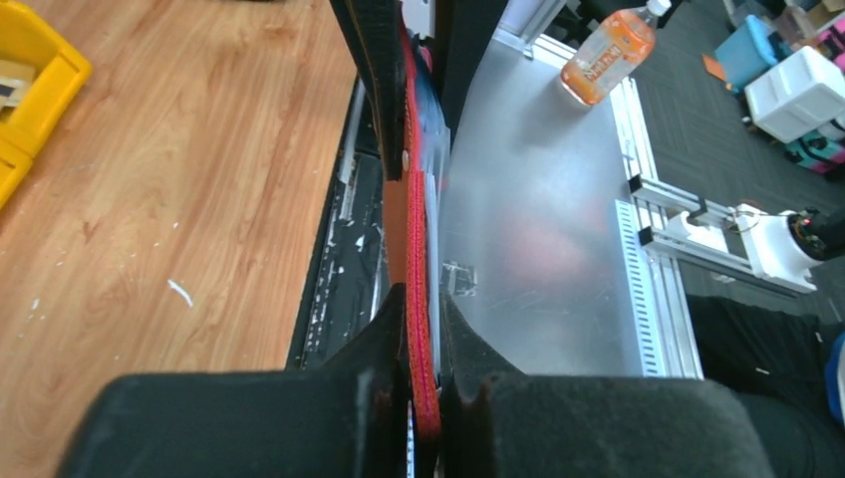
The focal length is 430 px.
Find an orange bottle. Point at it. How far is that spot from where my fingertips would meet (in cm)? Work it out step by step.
Where the fingertips would meet: at (428, 297), depth ≈ 14.9 cm
Orange bottle: at (617, 47), depth ≈ 71.4 cm
Ahead = object depth − fingertip depth = 71.4 − 14.9 = 56.5 cm
Right of the fingertips ≈ 31.4 cm
Down from the fingertips ≈ -34.7 cm
Straight-line distance = √(ahead² + right² + down²) = √(56.5² + 31.4² + (-34.7)²) = 73.4 cm
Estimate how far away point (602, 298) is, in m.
0.633
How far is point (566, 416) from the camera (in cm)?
3.2
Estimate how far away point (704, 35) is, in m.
3.573
